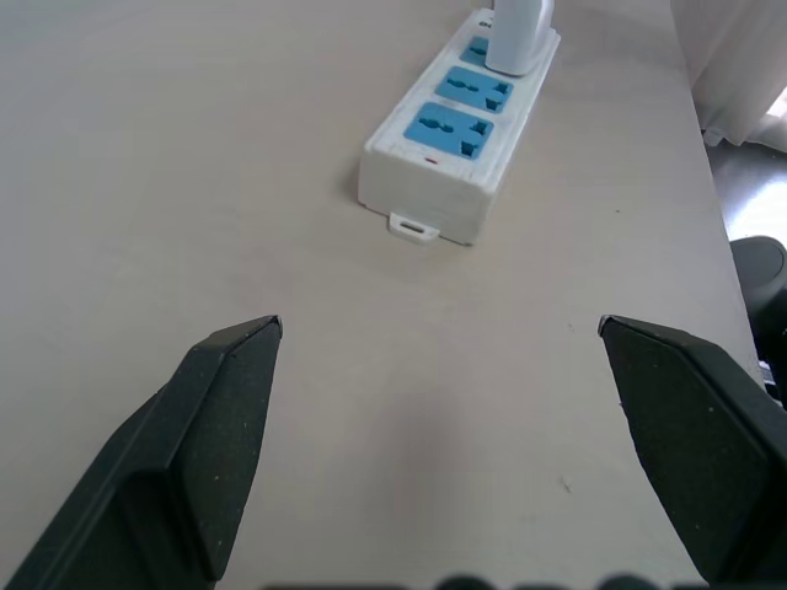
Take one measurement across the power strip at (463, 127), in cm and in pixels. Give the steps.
Physical span ~ 5.5 cm
Opposite edges: (399, 102), (515, 148)
Span in the image = sqrt((515 - 399)**2 + (148 - 102)**2) = 125 px
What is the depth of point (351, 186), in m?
0.23
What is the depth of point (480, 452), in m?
0.15
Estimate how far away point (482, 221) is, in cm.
19.5
